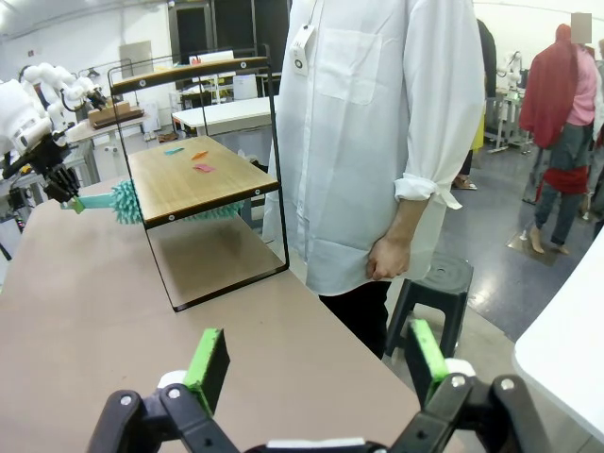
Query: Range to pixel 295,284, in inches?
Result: It's roughly 21.6 in from the lens.
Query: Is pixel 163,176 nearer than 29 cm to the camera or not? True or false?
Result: False
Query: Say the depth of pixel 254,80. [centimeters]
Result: 523.3 cm, roughly.
